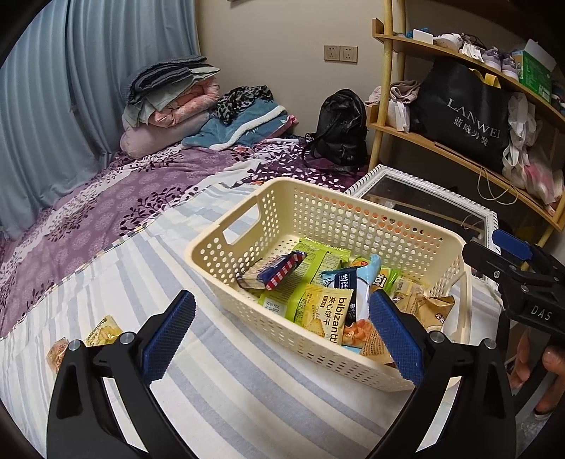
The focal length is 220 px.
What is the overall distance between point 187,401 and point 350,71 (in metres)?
1.172

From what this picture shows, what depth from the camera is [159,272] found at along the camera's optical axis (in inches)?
13.35

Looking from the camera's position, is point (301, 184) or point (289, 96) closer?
point (301, 184)

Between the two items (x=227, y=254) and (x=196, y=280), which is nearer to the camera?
(x=227, y=254)

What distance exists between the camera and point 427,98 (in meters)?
0.455

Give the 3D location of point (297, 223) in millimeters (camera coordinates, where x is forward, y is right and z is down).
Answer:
(353, 28, -13)

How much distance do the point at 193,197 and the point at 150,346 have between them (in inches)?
26.42

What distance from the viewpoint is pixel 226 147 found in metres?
0.993

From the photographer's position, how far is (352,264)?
28.6 centimetres

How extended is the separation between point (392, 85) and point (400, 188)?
1.111 feet

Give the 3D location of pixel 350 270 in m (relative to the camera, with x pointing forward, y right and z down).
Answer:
(0.221, 0.075, 0.042)

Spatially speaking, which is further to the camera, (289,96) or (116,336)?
(289,96)

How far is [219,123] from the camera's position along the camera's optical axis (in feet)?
3.520

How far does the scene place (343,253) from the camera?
0.302 meters

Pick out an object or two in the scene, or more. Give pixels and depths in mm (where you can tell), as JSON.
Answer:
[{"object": "cream perforated basket", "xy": [247, 226]}, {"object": "wooden shelf", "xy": [459, 155], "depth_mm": 445}, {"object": "red-checked packet", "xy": [279, 270], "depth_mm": 209}, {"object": "yellow bibizan cracker packet", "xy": [326, 317], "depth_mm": 199}, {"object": "black backpack", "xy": [340, 127], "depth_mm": 734}, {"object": "blue packet", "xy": [356, 286], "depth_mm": 205}]

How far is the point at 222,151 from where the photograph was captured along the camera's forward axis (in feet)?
3.221

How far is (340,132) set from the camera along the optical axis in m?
0.734

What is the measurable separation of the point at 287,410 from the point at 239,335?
0.111 m
